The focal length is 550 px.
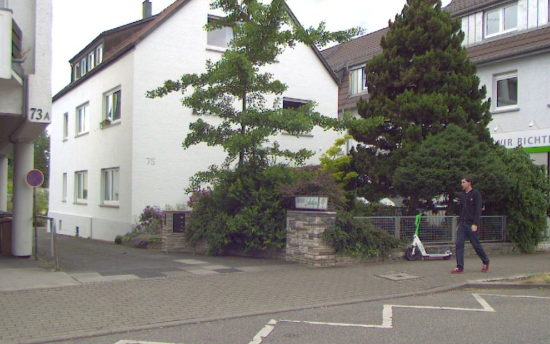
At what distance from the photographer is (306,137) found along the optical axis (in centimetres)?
2378

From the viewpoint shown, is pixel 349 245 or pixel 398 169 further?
pixel 398 169

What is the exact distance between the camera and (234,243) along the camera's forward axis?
13563mm

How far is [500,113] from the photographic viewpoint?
72.3 feet

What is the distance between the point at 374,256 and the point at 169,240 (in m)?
5.89

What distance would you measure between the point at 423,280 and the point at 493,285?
1206 mm

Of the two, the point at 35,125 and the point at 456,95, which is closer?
the point at 35,125

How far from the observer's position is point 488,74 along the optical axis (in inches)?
890

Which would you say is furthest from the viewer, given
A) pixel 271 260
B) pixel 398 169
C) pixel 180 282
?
pixel 398 169

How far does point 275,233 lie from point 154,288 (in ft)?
14.7

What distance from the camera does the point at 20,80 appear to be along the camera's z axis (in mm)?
10657

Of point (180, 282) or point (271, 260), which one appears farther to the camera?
point (271, 260)

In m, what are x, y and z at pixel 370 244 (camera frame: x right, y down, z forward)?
(2.08, 1.54, 12.11)

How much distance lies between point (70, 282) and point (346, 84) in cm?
2583

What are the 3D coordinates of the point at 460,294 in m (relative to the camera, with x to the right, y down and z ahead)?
(2.96, 1.89, 8.86)

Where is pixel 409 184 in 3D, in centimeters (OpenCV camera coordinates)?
(355, 34, 1479)

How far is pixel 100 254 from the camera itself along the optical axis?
1256cm

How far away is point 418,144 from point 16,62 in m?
9.89

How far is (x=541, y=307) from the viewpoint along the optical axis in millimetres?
7786

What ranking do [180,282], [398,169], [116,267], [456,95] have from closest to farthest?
[180,282] → [116,267] → [398,169] → [456,95]

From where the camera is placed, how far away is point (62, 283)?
27.0ft

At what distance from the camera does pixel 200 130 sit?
43.2 feet

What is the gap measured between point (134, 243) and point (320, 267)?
8.15m
